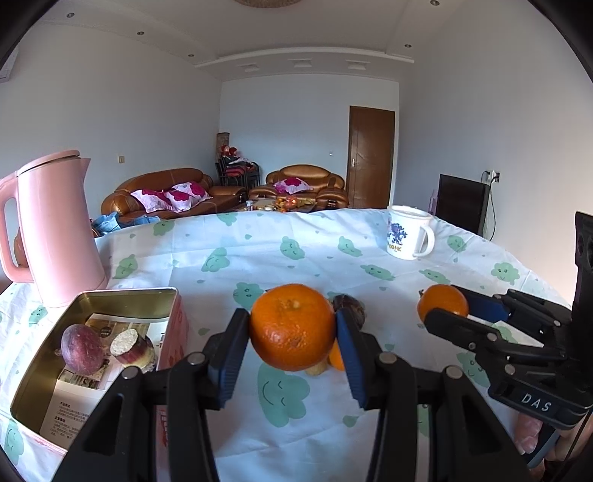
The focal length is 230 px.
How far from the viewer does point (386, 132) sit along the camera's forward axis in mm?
3840

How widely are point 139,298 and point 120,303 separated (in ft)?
0.107

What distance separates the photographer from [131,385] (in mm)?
51

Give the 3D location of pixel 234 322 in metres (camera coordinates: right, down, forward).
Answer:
(-0.029, 0.037, 0.099)

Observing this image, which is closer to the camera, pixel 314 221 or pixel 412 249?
pixel 412 249

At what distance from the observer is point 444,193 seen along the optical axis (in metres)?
1.693

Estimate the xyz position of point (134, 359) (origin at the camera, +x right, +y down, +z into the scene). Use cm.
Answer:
(-14.1, 10.0, 14.5)

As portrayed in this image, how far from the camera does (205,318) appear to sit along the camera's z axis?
0.250 meters

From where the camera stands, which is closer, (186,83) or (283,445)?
(283,445)

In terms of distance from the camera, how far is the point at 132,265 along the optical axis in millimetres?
342

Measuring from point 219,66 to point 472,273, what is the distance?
4.613 meters

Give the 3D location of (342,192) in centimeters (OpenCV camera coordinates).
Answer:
(74.1, -77.7, 360.8)

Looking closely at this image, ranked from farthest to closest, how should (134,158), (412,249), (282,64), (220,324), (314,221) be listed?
(282,64)
(134,158)
(314,221)
(412,249)
(220,324)

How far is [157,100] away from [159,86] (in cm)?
25.2

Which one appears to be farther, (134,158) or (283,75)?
(283,75)

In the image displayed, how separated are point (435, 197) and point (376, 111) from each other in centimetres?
267.3

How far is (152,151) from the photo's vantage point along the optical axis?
2.603 metres

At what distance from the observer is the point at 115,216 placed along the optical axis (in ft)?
3.550

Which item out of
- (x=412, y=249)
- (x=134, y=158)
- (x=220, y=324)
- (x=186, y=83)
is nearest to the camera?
(x=220, y=324)

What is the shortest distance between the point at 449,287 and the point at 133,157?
3.283 metres

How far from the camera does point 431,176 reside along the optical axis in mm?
2558

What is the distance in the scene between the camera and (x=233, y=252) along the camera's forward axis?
0.415 meters

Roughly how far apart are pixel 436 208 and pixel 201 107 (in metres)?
4.076
